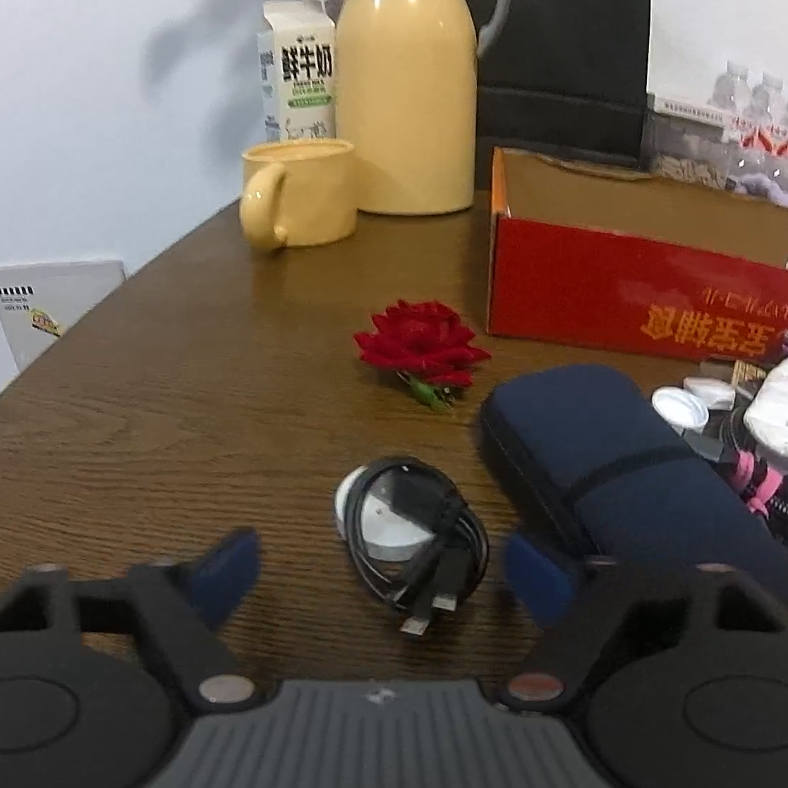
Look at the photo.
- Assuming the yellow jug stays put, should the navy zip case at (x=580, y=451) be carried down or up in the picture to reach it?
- Up
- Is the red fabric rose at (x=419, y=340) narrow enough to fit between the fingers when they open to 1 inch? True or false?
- False
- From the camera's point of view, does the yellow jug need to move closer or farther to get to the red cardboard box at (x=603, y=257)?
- Closer
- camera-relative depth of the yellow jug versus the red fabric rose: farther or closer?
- Farther
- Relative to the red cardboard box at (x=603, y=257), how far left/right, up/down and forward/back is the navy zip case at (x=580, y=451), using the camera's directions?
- Left by 1.8 inches; down by 3.6 inches; back by 2.9 inches
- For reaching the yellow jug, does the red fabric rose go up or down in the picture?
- Up
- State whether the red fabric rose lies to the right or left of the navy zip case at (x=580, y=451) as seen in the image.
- Left
